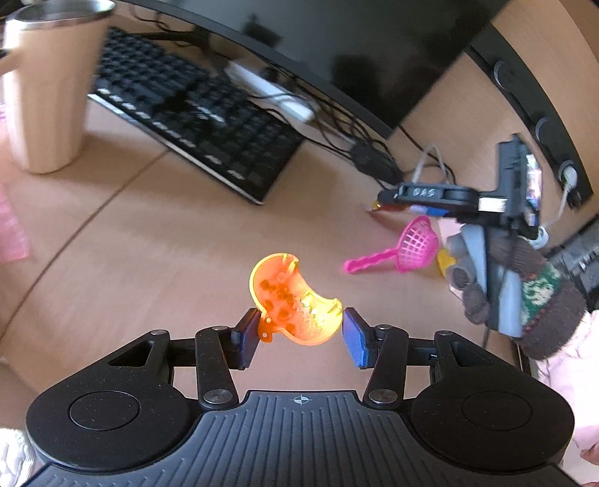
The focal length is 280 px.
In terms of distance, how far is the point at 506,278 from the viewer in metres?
0.207

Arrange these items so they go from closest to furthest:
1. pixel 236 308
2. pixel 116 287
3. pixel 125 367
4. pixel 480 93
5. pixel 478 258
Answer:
1. pixel 125 367
2. pixel 116 287
3. pixel 236 308
4. pixel 478 258
5. pixel 480 93

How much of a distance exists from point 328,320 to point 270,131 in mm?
232

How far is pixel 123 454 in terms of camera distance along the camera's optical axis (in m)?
0.036

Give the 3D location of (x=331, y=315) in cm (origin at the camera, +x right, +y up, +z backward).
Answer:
(1.6, -3.5, -14.5)

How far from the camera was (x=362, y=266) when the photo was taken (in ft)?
1.028

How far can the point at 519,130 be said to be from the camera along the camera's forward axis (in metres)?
0.406

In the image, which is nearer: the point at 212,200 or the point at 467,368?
the point at 467,368

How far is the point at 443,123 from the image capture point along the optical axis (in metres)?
0.454

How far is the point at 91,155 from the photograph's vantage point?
0.647 ft

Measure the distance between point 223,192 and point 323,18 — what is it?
0.264m

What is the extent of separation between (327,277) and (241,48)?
44.7 centimetres

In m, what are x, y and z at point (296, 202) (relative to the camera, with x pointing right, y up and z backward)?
(-0.005, 0.054, -0.322)

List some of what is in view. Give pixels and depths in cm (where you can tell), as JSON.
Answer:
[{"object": "beige steel-rimmed cup", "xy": [49, 94]}, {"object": "brown knitted glove", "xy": [524, 300]}, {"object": "black keyboard", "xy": [195, 127], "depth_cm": 25.1}, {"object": "pink toy strainer", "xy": [412, 244], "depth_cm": 31.6}, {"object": "monitor", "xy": [337, 45], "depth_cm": 29.7}, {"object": "wooden desk", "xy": [150, 244], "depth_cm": 19.6}]

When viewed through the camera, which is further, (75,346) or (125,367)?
(75,346)

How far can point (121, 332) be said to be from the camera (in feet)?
0.500

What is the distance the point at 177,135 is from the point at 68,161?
0.367 feet

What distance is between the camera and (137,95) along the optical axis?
0.743ft
